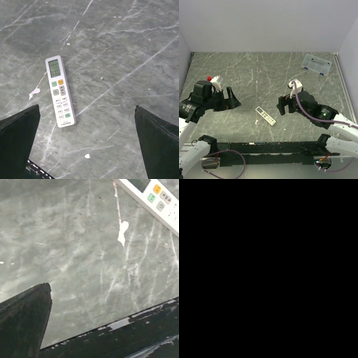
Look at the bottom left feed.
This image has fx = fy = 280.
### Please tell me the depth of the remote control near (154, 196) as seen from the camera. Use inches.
14 inches

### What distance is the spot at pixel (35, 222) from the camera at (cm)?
33 centimetres

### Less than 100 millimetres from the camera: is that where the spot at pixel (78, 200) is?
no

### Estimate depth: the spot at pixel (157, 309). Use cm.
42 centimetres

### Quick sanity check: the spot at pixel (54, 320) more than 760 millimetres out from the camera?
no

